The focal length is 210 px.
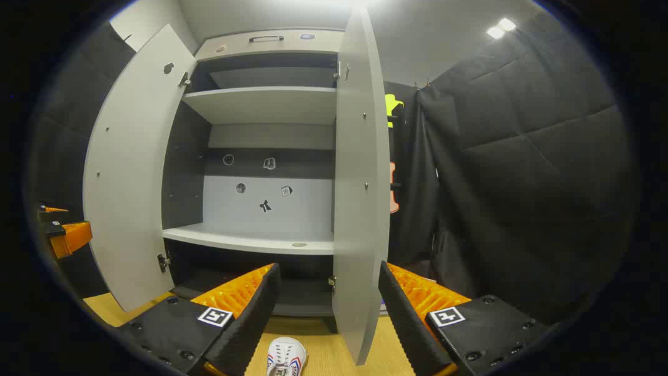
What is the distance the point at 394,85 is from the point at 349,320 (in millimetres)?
1365

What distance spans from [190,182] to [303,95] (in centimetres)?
48.8

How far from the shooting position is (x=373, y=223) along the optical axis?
0.180 m

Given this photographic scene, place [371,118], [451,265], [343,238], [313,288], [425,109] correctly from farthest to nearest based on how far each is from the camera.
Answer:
[425,109] → [451,265] → [313,288] → [343,238] → [371,118]

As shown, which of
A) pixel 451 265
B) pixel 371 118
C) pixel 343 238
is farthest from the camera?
pixel 451 265

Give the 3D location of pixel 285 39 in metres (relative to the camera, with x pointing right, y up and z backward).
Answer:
(-0.153, 0.534, -0.447)

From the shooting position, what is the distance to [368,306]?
0.548 feet

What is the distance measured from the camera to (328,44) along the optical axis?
464 millimetres

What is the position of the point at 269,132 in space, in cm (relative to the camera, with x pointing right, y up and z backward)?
(-24.2, 23.5, -69.1)

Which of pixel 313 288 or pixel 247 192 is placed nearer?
pixel 313 288

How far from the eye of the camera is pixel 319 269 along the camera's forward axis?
2.138 feet

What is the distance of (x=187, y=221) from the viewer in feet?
1.712

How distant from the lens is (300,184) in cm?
69.9

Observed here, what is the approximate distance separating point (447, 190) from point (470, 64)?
0.780m

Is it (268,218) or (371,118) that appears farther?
(268,218)

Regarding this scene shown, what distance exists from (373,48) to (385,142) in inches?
6.20

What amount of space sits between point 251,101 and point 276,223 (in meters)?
0.473

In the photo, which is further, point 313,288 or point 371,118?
point 313,288

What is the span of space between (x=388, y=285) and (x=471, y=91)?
1008 millimetres

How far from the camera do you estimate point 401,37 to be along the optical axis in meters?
0.943

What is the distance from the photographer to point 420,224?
98.8cm

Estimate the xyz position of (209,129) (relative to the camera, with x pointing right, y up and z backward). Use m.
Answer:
(-0.486, 0.256, -0.633)

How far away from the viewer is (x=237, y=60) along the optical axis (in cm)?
46.3
